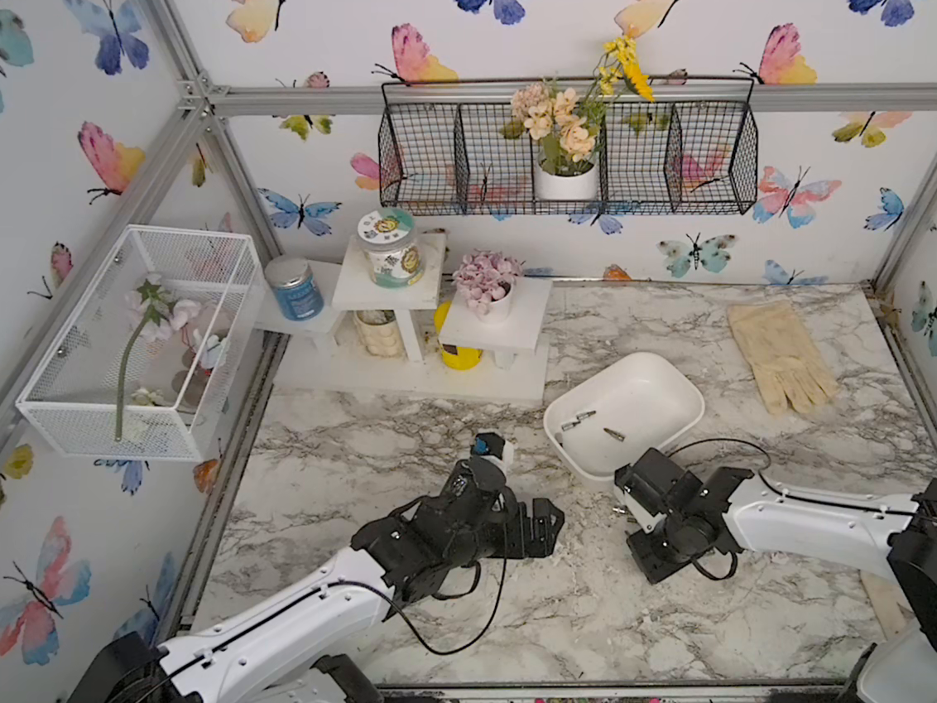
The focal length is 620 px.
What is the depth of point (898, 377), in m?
1.097
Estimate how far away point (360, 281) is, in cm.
91.6
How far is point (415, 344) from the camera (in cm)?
106.5
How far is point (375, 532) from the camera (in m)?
0.603
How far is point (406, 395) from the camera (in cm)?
106.8
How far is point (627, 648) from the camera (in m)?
0.819
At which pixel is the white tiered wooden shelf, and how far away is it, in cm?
(420, 341), 107.0 cm
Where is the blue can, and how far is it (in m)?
(298, 296), 0.922 m
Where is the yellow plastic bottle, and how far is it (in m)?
(458, 358), 1.055 m
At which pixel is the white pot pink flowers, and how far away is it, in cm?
(486, 279), 88.6 cm
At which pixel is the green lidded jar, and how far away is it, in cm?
(394, 257), 86.6 cm
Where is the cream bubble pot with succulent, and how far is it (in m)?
(378, 327), 1.047 m
